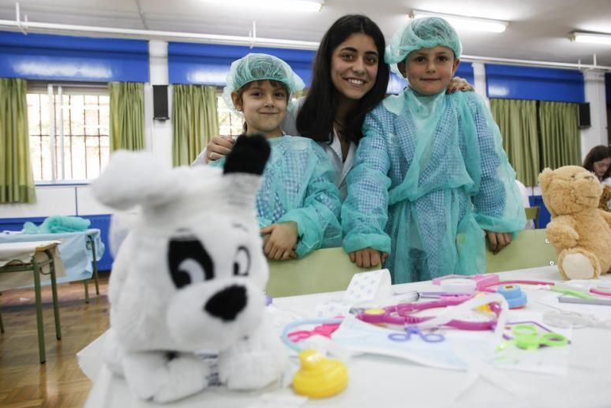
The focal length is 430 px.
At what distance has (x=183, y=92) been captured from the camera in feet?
17.5

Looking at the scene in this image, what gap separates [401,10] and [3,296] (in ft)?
16.8

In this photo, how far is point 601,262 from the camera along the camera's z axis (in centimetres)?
98

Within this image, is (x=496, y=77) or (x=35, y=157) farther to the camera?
(x=496, y=77)

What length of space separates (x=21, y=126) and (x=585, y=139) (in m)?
7.98

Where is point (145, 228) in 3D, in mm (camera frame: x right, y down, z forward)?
(-151, 24, 415)

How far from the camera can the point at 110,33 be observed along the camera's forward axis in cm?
505

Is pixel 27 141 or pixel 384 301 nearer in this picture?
pixel 384 301

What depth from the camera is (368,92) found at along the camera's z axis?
58.3 inches

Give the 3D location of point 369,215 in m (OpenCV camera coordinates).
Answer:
(0.18, 0.03, 1.14)

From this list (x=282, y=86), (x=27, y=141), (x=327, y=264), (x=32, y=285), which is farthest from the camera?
(x=27, y=141)

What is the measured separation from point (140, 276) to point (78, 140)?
5639 millimetres

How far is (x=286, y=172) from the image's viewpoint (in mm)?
1236

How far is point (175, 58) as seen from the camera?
5328 millimetres

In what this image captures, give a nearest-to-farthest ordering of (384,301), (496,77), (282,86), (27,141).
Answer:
1. (384,301)
2. (282,86)
3. (27,141)
4. (496,77)

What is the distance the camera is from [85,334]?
2.94m

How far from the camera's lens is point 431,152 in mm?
1257

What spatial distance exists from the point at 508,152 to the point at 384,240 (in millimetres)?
6013

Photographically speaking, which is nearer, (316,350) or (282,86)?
(316,350)

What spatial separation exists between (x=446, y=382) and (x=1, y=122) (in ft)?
19.1

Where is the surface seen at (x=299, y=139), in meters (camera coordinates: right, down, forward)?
(-0.02, -0.19, 1.29)

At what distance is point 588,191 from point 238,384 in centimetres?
93

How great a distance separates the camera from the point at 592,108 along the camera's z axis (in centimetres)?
668
